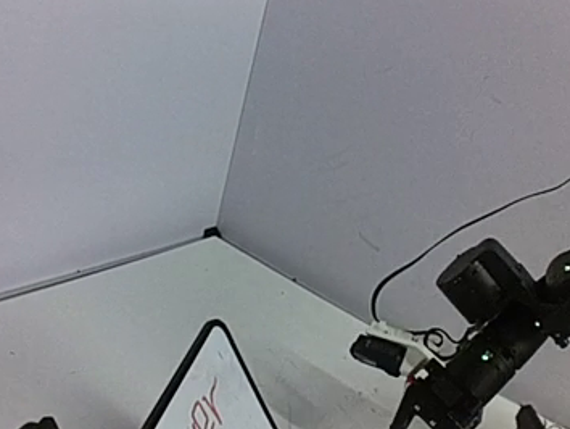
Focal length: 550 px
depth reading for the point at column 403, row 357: 50.6 cm
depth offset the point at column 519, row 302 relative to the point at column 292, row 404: -16.9 cm
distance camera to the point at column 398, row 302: 83.8 cm
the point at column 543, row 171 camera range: 67.9 cm
